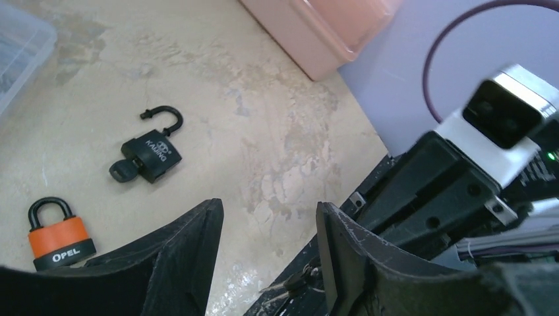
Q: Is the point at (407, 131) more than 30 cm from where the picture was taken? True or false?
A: True
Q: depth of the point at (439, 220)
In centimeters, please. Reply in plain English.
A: The point at (439, 220) has a depth from the camera of 18.5 cm.
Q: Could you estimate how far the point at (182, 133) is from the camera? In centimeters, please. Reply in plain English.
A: Relative to the camera, the point at (182, 133) sits at a depth of 40.7 cm.
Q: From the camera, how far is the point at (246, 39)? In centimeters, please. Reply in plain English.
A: In this image, the depth of the point at (246, 39) is roughly 56.4 cm.
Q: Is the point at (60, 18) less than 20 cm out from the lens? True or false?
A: False
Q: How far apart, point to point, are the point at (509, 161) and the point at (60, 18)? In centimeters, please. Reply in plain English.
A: The distance from the point at (509, 161) to the point at (60, 18) is 50.6 cm.
